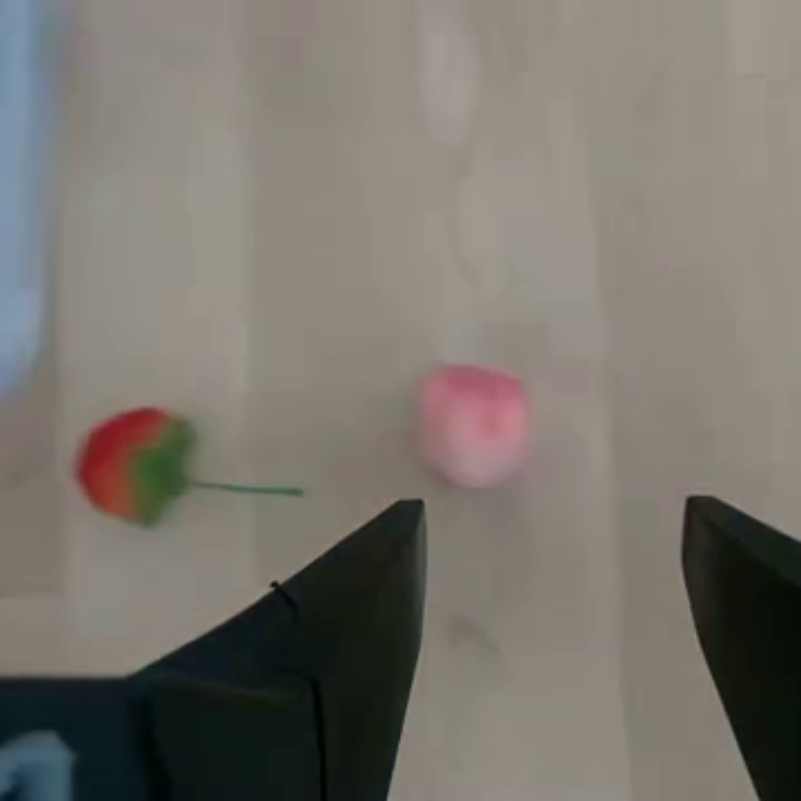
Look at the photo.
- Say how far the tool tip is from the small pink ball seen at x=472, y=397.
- around 2.6in
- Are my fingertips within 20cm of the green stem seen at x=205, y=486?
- yes
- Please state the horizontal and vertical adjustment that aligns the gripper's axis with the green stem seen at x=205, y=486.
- 3.2in to the left / 1.1in down
